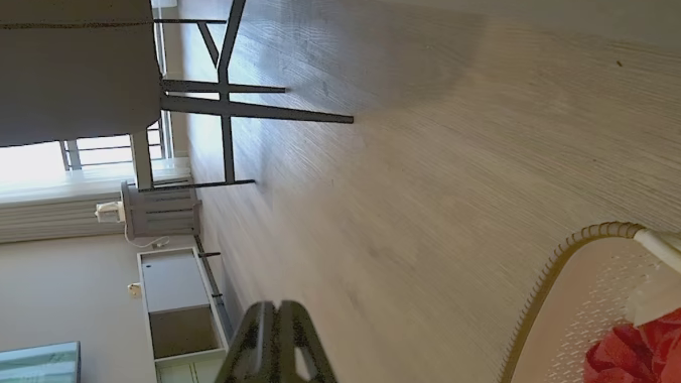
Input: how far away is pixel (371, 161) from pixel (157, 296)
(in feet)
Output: 6 ft
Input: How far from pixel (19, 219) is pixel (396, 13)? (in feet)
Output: 12 ft
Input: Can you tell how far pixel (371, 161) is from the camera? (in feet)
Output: 3 ft
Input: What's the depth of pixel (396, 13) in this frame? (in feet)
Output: 3 ft
